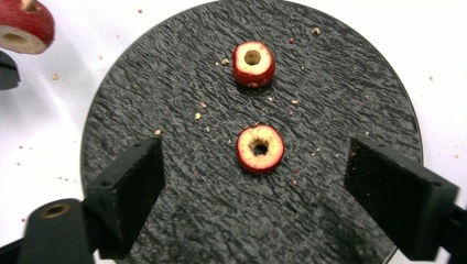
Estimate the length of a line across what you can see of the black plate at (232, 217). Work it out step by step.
Actual span ≈ 20.7 cm
Edges: (85, 131), (417, 131)
Span in the image = 417 - 85 = 332 px
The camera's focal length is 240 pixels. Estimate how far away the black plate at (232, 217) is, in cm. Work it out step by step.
Depth = focal length × actual span / span in the image = 240 × 20.7 / 332 = 15.0 cm
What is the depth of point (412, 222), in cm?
6.7
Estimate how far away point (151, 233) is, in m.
0.14
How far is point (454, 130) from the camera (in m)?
0.16
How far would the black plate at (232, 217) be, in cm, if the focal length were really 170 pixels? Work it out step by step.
Depth = focal length × actual span / span in the image = 170 × 20.7 / 332 = 10.6 cm
